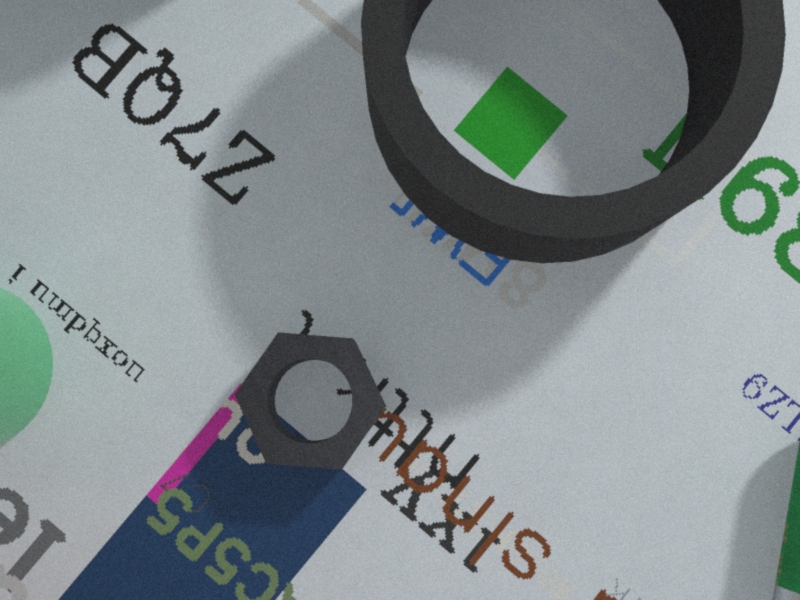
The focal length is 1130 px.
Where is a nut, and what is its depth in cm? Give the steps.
Pixel: (266, 414)
Endpoints: (266, 463), (352, 339)
Size in the image = √((352 - 266)² + (463 - 339)²) = 151 px
Real size ≈ 3.7 cm
Depth = focal length · real size / size in the image = 1130 · 3.7 / 151 = 27.7 cm
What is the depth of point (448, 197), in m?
0.25
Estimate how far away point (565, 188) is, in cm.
29.9
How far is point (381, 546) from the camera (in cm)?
29.1
